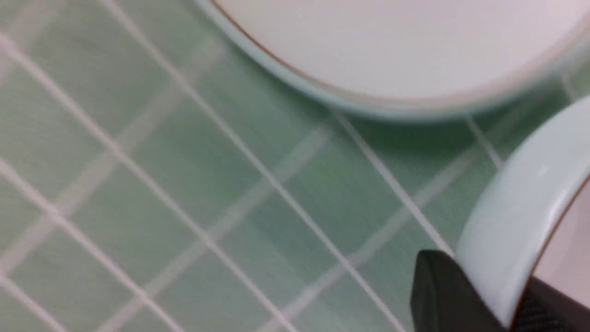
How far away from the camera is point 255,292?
0.618ft

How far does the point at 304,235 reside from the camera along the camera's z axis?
18.2 cm

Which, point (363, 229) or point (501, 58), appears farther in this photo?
point (363, 229)

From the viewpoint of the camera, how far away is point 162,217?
17.7cm

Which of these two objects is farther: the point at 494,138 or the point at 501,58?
the point at 494,138

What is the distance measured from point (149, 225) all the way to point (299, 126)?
7.6cm

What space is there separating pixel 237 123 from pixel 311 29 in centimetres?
4.7

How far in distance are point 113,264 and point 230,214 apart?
0.055 meters

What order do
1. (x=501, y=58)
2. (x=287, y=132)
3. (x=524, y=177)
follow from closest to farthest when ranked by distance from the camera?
(x=524, y=177) < (x=501, y=58) < (x=287, y=132)

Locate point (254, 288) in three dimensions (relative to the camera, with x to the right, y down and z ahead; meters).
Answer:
(-0.022, 0.052, 0.188)

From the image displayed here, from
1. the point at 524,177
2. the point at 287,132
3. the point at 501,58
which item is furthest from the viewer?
the point at 287,132

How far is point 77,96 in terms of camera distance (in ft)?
0.527

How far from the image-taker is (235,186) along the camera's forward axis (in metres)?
0.174

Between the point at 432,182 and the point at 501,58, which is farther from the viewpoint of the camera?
the point at 432,182

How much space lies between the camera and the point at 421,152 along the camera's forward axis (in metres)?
0.175

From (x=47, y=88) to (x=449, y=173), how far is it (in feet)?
0.537

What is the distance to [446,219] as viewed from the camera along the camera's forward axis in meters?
0.185

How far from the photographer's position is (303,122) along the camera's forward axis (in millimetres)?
168

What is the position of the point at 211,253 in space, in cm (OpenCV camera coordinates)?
(-4.0, 3.5, 18.2)

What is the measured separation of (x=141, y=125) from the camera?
6.50 inches

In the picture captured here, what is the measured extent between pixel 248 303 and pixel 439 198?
0.097 meters

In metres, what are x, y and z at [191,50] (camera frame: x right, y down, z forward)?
(-0.042, -0.046, 0.157)
